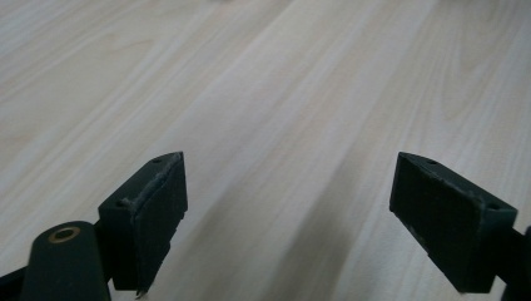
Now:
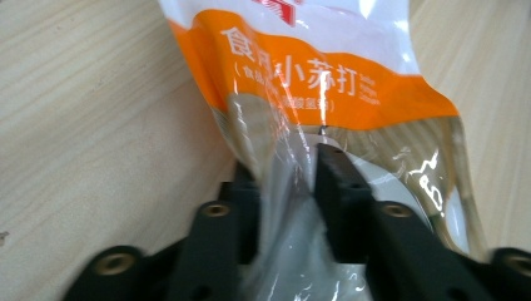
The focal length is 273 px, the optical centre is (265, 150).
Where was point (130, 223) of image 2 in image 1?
out of view
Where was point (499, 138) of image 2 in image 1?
[371, 146]
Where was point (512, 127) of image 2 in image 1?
[395, 128]
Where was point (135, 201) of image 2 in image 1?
out of view
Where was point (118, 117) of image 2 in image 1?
out of view
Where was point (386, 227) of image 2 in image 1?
on the gripper
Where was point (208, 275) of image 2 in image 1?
on the gripper
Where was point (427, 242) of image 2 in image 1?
on the gripper
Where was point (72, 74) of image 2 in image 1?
out of view
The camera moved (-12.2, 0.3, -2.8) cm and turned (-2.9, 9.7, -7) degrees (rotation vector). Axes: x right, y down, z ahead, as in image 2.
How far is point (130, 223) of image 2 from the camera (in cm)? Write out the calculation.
In image 1: out of view, so can't triangulate
Estimated depth ≈ 10.5 cm
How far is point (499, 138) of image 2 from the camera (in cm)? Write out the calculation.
In image 1: (371, 146)
Lens distortion: small
Without the rotation = (371, 146) rotated by (2.9, -9.7, 7) degrees = (321, 142)
Parallax in x = 321 − 499 = -178 px
Pixels from centre = 321 − 265 = 56 px
Depth = (focal length × move right − pixels from centre × move ahead) / parallax = (273 × (-12.2) − 56 × (-2.8)) / (-178) = (-3330.6 − (-156.8)) / (-178) = -3173.8 / (-178) = 17.8 cm
